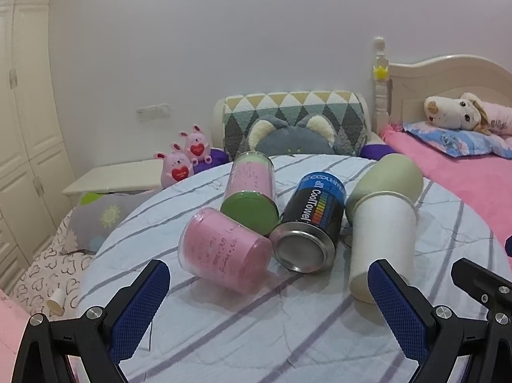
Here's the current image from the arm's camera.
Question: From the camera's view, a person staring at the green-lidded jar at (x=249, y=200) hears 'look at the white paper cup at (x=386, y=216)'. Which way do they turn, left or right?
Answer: right

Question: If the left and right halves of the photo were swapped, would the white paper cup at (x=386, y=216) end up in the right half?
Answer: no

